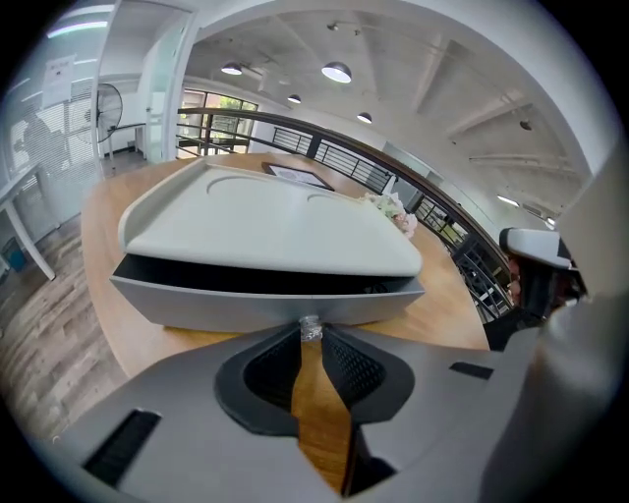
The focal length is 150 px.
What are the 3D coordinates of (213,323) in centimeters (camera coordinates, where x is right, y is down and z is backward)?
(-7.0, 5.1, -8.7)

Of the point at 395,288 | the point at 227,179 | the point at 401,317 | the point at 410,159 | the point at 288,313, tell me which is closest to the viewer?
the point at 288,313

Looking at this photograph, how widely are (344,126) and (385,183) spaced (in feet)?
9.57

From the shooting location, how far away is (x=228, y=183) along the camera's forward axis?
4.94 inches

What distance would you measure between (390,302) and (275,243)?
119 millimetres

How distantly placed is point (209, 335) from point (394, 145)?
7471mm

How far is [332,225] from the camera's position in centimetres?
13.3

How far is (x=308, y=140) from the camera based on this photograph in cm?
557.2

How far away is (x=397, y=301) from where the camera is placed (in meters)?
0.13

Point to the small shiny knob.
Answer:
(312, 329)

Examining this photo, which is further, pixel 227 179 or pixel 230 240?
pixel 227 179

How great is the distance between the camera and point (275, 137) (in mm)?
5752

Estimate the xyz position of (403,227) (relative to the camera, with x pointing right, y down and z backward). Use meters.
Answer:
(0.246, -0.065, -0.362)

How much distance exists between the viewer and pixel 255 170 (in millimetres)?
367

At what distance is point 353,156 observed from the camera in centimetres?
512.6

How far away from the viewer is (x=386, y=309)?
0.14 meters

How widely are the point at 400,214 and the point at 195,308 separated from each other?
451mm

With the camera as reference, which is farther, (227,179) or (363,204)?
(363,204)
